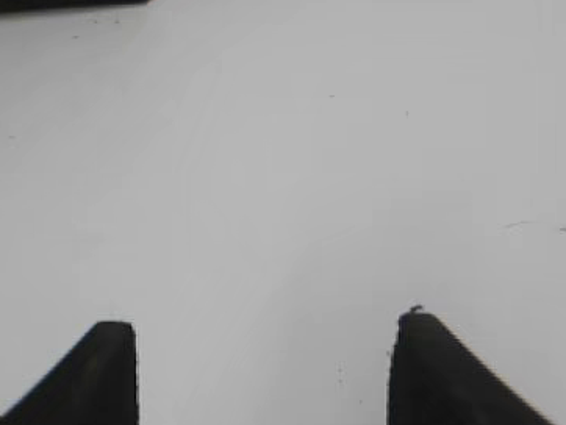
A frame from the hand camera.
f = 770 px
[request] Now find how far the point at (x=410, y=8) is from the point at (x=189, y=378). Report lengths in cm. Just the number.
[reply] 22.0
[request] how far away is the point at (x=360, y=124) from the camera in this shot
Report lengths in cm. Just the number.
[reply] 37.2
[request] From the camera's point of view, which is nearer: the point at (x=319, y=402) or the point at (x=128, y=113)?
[reply] point at (x=319, y=402)
[request] Need depth of the point at (x=50, y=335) from the camera. Report lengths in cm. Just the number.
[reply] 32.4
